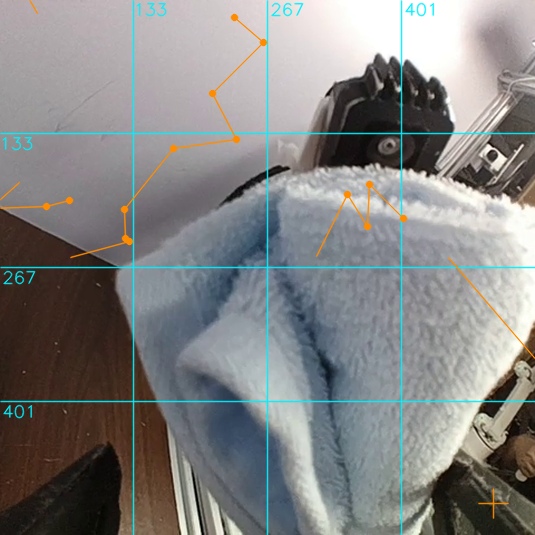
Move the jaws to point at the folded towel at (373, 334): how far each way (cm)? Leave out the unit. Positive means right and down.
(1.7, -5.2)

